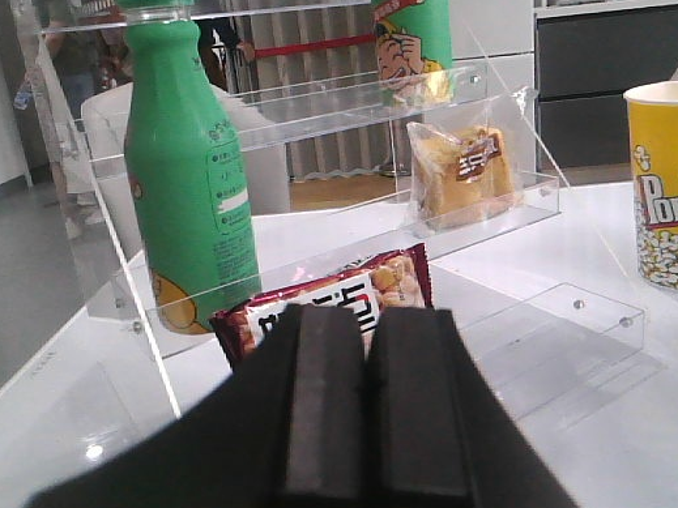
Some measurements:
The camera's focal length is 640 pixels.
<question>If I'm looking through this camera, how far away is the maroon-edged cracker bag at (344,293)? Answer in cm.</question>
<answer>38</answer>
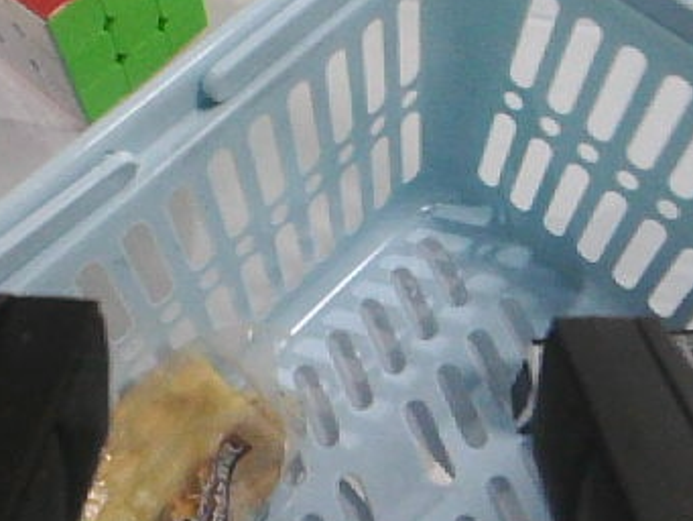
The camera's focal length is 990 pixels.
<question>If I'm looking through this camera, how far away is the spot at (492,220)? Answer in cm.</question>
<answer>49</answer>
